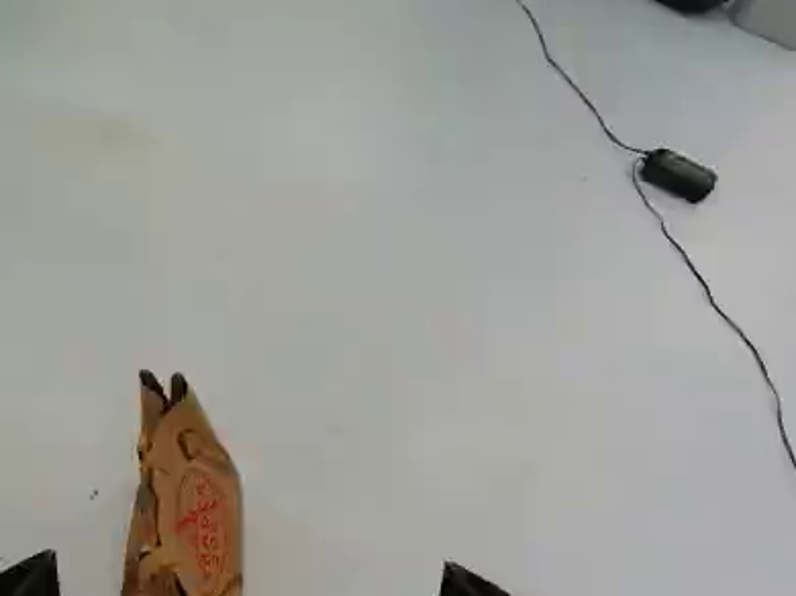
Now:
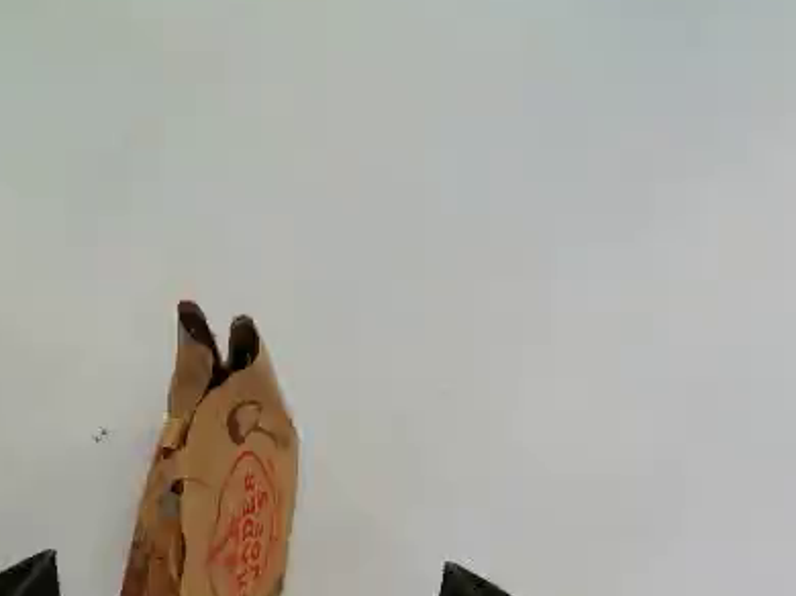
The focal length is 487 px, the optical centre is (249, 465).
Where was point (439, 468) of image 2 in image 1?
[347, 483]
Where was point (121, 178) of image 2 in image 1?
[93, 322]
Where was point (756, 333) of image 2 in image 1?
[555, 361]
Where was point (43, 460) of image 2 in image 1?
[52, 518]
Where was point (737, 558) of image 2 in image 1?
[583, 516]
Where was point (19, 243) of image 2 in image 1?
[24, 372]
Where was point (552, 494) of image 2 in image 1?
[433, 491]
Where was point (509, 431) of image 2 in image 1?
[393, 451]
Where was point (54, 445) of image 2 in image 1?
[59, 507]
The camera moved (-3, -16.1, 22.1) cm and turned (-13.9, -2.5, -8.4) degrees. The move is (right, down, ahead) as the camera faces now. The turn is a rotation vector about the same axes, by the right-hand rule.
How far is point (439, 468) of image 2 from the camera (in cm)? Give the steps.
Same point in image 1: (347, 483)
Lens distortion: small
With the camera's turn undone = (347, 483) rotated by (13.9, 2.5, 8.4) degrees = (376, 380)
Parallax in y = 380 - 468 = -88 px
Pixels from centre = 380 - 465 = -85 px
Depth = (focal length · move down - pixels from centre · move ahead) / parallax = (487 · (-16.1) - (-85) · 22.1) / (-88) = (-7840.7 - (-1878.5)) / (-88) = -5962.2 / (-88) = 67.8 cm
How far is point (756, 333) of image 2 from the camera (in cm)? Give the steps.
Same point in image 1: (555, 361)
Lens distortion: too large to triangulate
Depth by eye ≈ 73.9 cm
